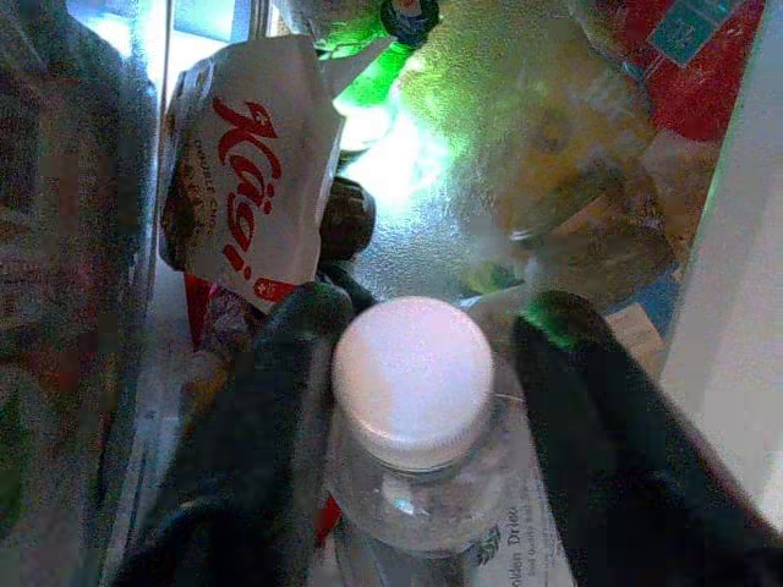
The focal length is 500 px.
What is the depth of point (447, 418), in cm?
8.3
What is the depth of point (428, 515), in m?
0.105
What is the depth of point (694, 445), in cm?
6.2
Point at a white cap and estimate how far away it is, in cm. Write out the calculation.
Position in the image: (411, 369)
Opposite edges: (412, 297), (412, 470)
Span in pixels = 470 - 297 = 173 px
Physical span ~ 3.1 cm
Depth = focal length * physical span / span in pixels = 500 * 3.1 / 173 = 9.0 cm
